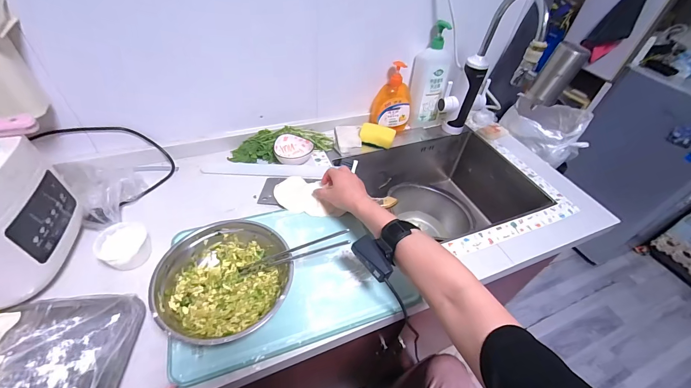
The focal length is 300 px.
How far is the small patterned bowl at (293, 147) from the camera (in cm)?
73.2
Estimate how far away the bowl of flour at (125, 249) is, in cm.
51.9
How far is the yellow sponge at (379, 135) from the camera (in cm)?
79.4
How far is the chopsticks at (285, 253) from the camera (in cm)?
48.4
